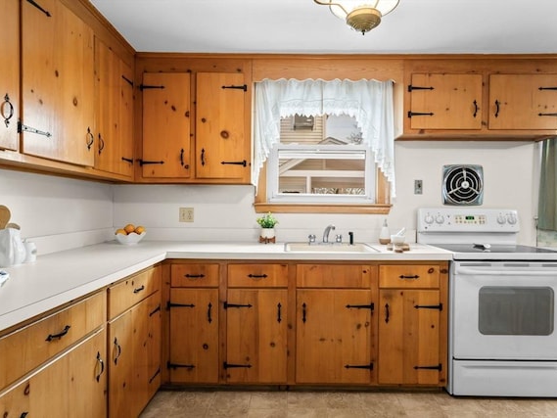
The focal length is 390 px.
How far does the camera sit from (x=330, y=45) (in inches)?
103

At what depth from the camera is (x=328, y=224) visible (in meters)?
3.01

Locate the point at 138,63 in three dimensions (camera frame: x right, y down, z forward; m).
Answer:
(-0.99, -1.04, 2.77)

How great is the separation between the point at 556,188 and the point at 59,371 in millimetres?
3322

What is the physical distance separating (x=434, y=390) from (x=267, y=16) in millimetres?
2518

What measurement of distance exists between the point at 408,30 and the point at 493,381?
2.22 metres

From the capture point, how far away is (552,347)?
232 centimetres

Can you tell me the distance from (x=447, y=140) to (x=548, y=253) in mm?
1075

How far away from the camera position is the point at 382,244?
9.44 ft

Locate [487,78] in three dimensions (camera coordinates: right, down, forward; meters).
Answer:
(1.47, -0.92, 2.69)

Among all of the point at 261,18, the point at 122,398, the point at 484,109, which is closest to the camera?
the point at 122,398

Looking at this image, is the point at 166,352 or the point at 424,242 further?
the point at 424,242

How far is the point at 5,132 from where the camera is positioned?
1484mm

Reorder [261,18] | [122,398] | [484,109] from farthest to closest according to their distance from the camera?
[484,109] > [261,18] > [122,398]

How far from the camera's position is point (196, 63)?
276 cm

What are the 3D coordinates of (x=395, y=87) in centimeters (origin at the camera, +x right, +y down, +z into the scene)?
(90, -93, 294)

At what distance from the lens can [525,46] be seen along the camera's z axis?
2.56 meters

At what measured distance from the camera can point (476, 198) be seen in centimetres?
297

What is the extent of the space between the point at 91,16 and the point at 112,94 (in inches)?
17.4

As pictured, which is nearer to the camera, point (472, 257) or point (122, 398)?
point (122, 398)

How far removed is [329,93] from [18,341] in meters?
2.49

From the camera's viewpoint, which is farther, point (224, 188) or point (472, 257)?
point (224, 188)

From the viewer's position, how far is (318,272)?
2405 millimetres
